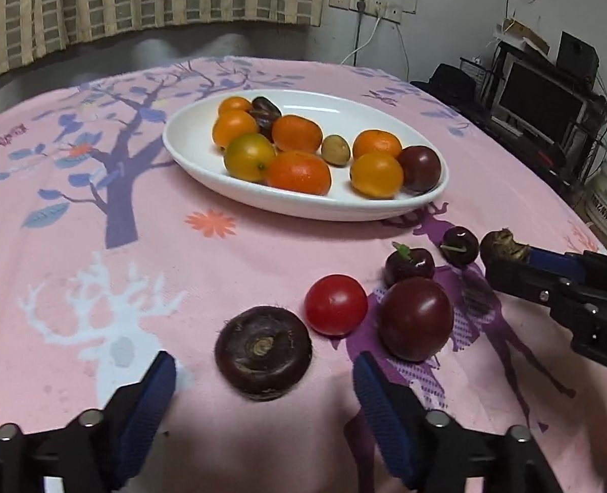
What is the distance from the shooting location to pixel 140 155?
0.250 meters

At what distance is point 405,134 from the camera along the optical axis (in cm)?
31.8

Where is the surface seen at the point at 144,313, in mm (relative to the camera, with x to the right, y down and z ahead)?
(-81, 33, 141)

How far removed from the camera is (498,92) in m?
1.200

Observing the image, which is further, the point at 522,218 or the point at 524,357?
the point at 522,218

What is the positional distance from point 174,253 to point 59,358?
91 mm

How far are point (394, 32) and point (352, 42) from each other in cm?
21.3

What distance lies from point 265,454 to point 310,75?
61.1 cm

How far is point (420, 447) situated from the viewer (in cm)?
6.5

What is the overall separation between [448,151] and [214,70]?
398mm

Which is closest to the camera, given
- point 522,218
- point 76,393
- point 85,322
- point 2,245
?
point 76,393

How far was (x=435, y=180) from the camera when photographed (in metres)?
0.232

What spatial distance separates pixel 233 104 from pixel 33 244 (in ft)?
0.750

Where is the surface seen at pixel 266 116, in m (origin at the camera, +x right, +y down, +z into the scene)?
(-0.032, -0.123, 0.275)

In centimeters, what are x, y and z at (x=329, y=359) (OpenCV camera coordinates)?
(1.3, 5.4, 14.3)

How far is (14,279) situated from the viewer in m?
0.134

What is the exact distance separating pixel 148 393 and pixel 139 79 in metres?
0.556

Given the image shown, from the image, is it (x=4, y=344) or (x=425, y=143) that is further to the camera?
(x=425, y=143)

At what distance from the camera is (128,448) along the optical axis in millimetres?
57

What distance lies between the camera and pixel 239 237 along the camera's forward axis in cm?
19.1

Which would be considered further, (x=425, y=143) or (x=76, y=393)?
(x=425, y=143)

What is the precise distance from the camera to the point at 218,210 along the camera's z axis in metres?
0.208

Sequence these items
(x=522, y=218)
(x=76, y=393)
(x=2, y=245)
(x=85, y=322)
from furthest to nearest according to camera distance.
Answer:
(x=522, y=218)
(x=2, y=245)
(x=85, y=322)
(x=76, y=393)
